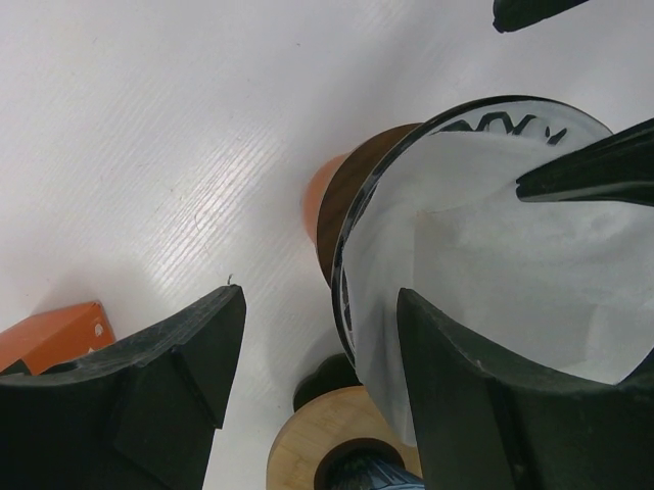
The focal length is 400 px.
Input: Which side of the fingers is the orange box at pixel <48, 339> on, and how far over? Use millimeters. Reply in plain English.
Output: The left/right gap between the gripper fingers and the orange box at pixel <48, 339> measures 168 millimeters to the left.
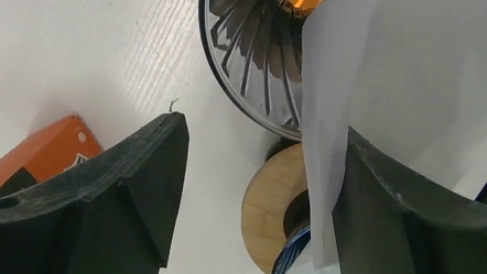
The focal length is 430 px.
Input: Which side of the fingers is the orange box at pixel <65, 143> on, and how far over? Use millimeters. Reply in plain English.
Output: The left/right gap between the gripper fingers and the orange box at pixel <65, 143> measures 157 millimeters to the left.
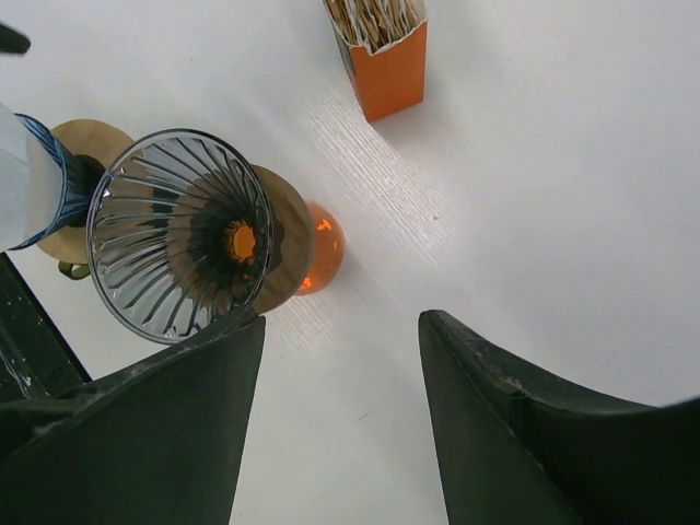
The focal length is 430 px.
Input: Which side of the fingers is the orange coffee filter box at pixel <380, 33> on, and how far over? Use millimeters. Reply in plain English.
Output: The left/right gap between the gripper fingers and the orange coffee filter box at pixel <380, 33> measures 23 millimeters to the right.
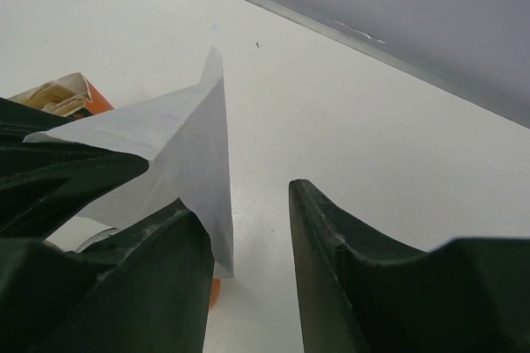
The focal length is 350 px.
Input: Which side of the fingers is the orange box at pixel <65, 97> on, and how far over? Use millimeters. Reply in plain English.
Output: The left/right gap between the gripper fingers and the orange box at pixel <65, 97> measures 238 millimeters to the left.
